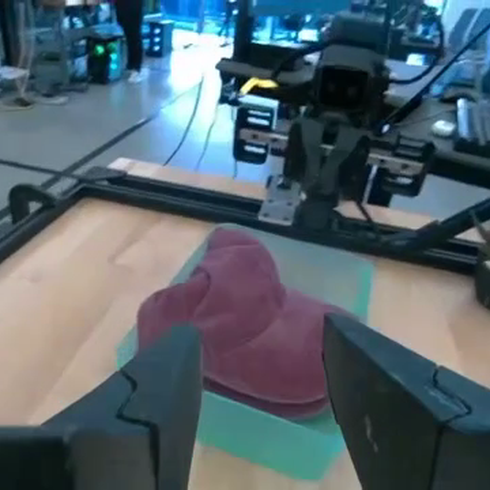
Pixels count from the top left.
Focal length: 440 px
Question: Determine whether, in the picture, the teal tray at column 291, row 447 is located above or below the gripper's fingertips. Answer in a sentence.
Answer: The teal tray at column 291, row 447 appears below the gripper's fingertips in the picture.

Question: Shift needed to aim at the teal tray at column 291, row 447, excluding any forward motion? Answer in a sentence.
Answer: The offset is 0.042 metres right and 0.187 metres down.

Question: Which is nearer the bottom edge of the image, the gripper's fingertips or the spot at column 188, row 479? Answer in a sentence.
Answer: The spot at column 188, row 479 is closer to the bottom edge than the gripper's fingertips.

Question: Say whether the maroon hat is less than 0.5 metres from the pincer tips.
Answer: yes

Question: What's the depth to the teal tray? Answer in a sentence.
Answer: It's 0.317 metres away.

